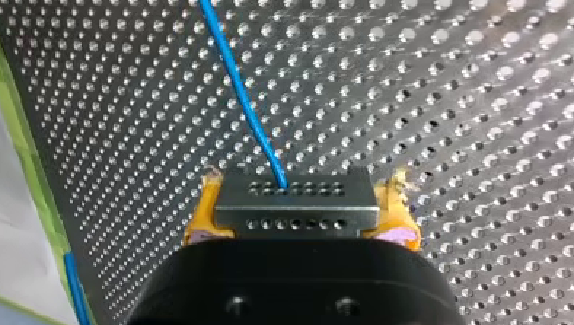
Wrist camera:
Input: Need the closer of the surface at [107, 22] and the connector at [297, 200] to the camera. Answer in JSON.
Output: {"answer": "connector at [297, 200]"}
Input: Need the closer of the surface at [396, 128] and the surface at [206, 252] to the camera. Answer in JSON.
Output: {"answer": "surface at [206, 252]"}
Input: Need the closer of the surface at [270, 298] and the surface at [168, 179] to the camera. Answer in JSON.
Output: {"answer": "surface at [270, 298]"}
Input: Need the closer of the surface at [195, 174] and the surface at [187, 26] to the camera. Answer in JSON.
Output: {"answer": "surface at [187, 26]"}
